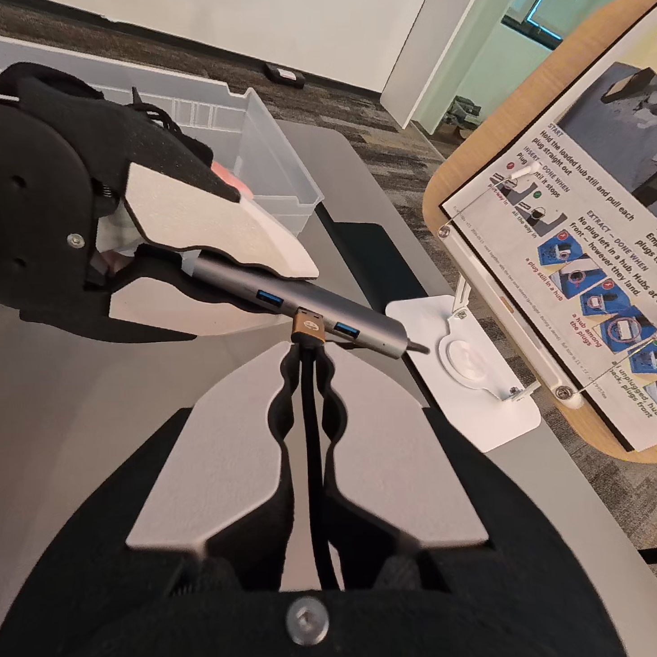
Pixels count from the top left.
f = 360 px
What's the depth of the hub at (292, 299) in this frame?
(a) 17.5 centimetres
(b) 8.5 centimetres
a
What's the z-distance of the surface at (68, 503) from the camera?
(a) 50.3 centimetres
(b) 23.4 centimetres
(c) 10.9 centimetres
b
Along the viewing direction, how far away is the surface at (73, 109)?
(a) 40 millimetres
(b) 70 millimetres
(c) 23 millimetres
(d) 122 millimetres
d
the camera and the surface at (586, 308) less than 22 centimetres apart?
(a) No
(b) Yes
a
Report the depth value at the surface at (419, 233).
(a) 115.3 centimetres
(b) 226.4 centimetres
b
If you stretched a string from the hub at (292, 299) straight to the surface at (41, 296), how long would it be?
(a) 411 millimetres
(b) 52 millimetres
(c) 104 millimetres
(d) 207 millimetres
c
